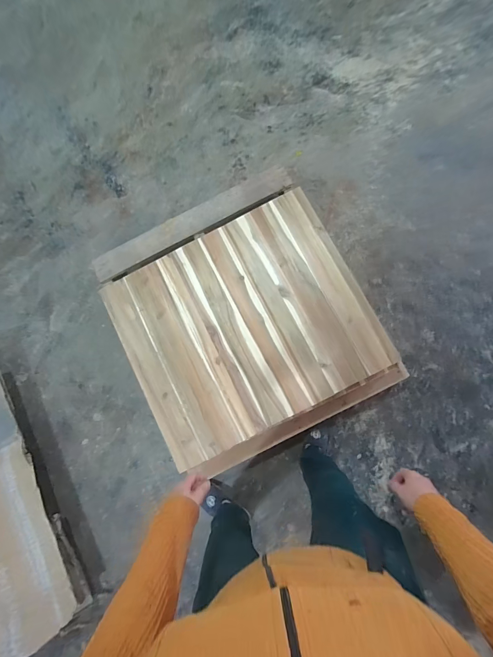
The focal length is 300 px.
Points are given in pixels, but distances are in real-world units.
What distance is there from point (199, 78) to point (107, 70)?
1.704ft

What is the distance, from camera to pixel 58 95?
62.45 inches

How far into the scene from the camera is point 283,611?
0.748ft

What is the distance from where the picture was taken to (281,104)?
1.445 meters

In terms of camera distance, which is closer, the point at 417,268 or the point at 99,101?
the point at 417,268

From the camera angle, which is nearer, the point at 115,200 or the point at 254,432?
the point at 254,432

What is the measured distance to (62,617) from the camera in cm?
100.9

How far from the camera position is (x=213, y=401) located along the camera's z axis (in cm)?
102.2

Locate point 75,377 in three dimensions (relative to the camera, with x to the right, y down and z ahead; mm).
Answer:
(-763, 220, 1346)

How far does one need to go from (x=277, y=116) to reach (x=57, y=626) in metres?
2.189

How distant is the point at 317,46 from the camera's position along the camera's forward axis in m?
1.459

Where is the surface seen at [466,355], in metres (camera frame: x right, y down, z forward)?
(0.883, 0.107, 1.211)

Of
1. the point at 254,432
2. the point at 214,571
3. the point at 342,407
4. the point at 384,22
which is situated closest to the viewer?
the point at 214,571

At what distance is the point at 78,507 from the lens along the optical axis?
125.7cm

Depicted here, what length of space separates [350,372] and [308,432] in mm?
320

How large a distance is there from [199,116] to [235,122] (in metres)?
0.184

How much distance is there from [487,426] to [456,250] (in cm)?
71.2

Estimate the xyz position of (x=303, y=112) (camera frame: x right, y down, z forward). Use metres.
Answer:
(0.270, -1.025, 1.430)

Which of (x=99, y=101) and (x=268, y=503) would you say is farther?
(x=99, y=101)

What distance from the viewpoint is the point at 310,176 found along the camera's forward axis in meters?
1.398

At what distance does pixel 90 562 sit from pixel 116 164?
173.8 cm

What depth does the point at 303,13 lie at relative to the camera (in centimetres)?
149.7

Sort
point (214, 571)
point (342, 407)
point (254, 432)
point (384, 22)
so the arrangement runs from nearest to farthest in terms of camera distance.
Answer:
1. point (214, 571)
2. point (254, 432)
3. point (342, 407)
4. point (384, 22)
